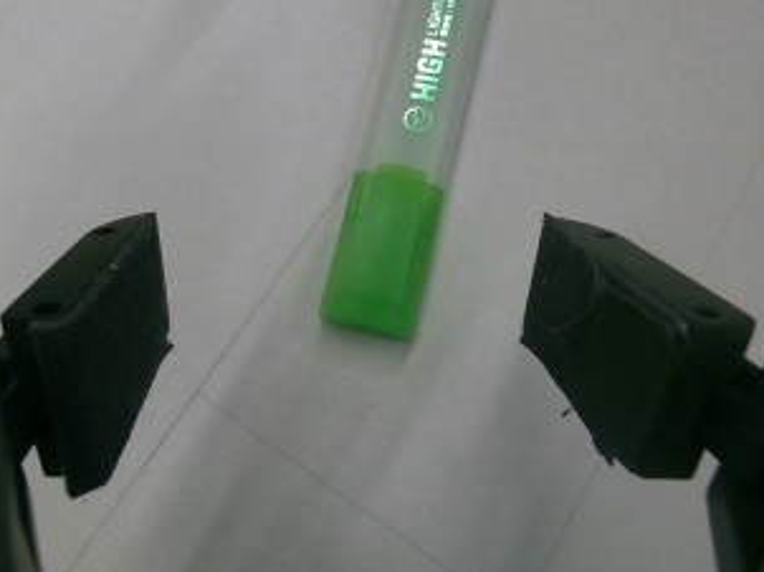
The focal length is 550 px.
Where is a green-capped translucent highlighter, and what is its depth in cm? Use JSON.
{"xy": [373, 297], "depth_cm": 13.8}
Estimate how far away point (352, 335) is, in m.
0.144
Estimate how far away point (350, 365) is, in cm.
14.2
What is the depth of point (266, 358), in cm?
14.4
